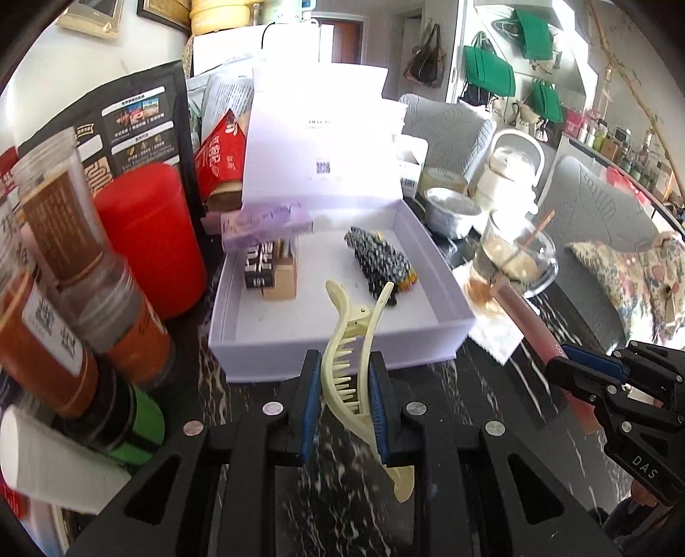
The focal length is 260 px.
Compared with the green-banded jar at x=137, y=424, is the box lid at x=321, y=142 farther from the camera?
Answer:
Yes.
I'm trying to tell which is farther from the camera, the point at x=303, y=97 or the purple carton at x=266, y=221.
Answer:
The point at x=303, y=97.
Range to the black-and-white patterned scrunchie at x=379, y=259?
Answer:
27.1 centimeters.
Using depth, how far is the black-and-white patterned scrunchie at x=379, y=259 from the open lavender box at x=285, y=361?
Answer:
14.0 centimeters.
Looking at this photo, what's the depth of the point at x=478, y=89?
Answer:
128.8 centimeters.
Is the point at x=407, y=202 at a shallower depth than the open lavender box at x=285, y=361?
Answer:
No.
